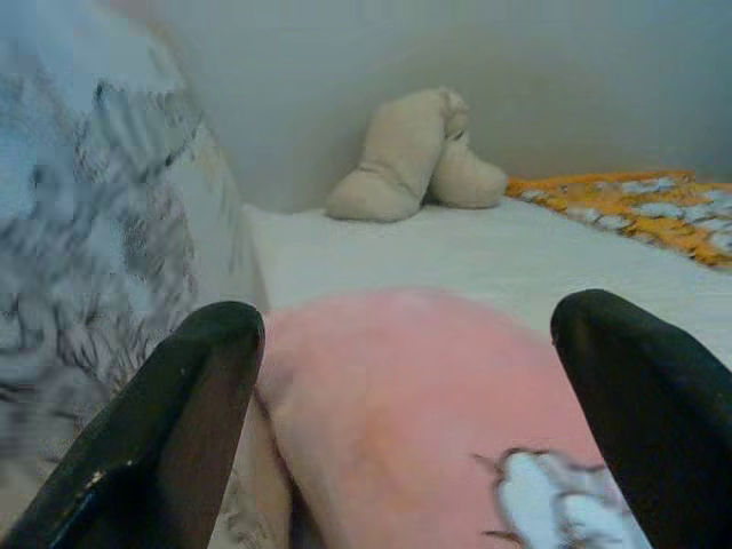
the point at (272, 315) depth from viewpoint: 41.7 cm
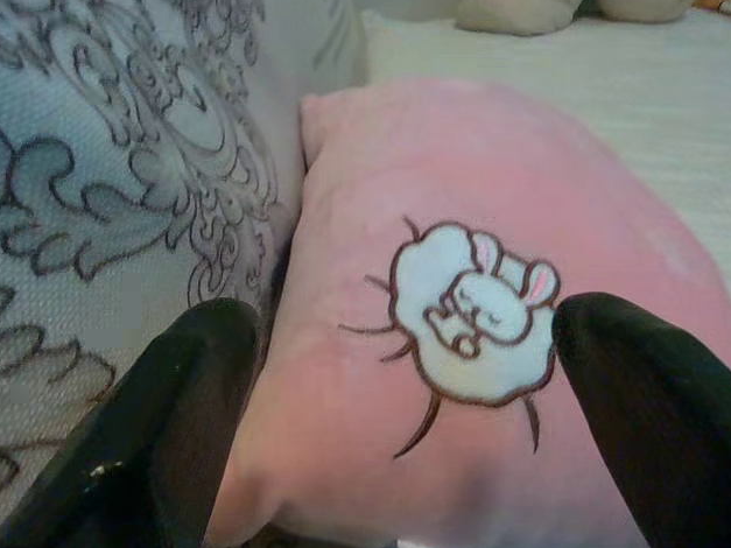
the point at (562, 265) depth from viewpoint: 19.6 cm
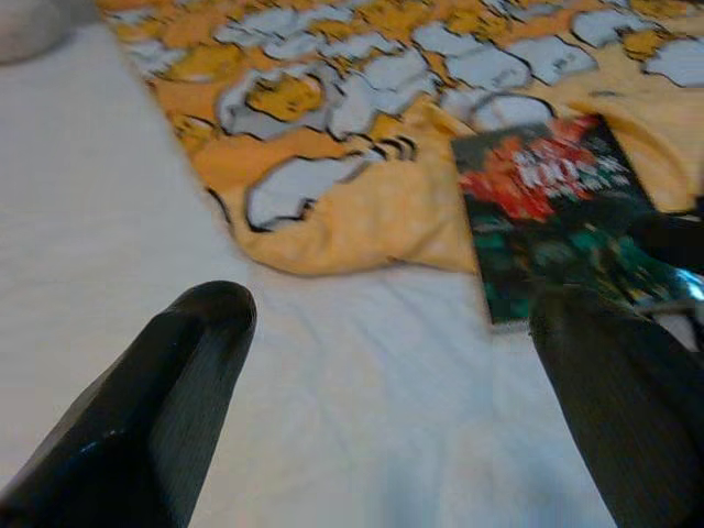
the point at (334, 184) depth from viewpoint: 41.6 cm
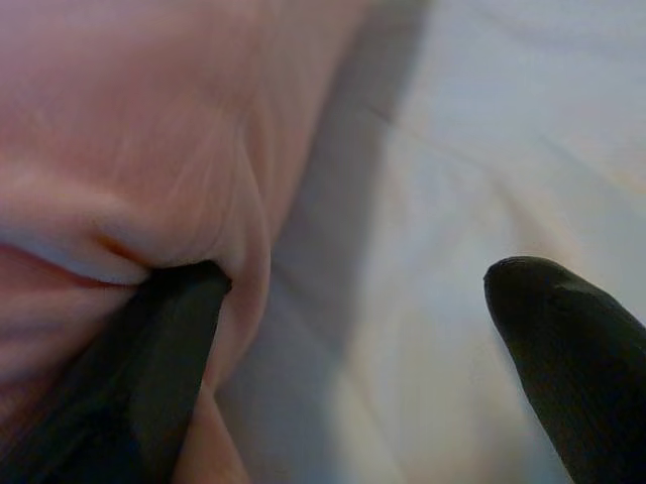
the point at (44, 227) depth from viewpoint: 6.3 cm
